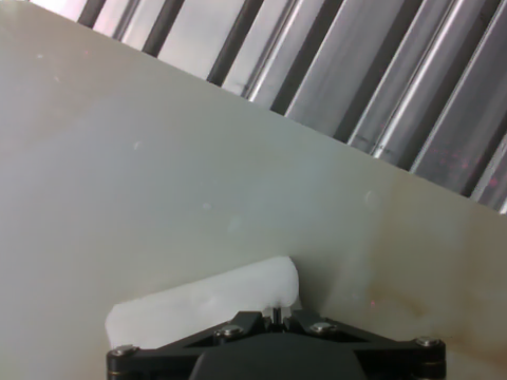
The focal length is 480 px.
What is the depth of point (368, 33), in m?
0.269
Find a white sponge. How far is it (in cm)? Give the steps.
Location: (149, 321)
Endpoints: (107, 334), (297, 278)
Apparent span = sqrt((297 - 107)^2 + (334 - 278)^2) = 198 px
Real span ≈ 11.0 cm
Depth = focal length * real span / apparent span = 480 * 11.0 / 198 = 26.7 cm
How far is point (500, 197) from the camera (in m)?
0.275
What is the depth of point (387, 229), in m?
0.276
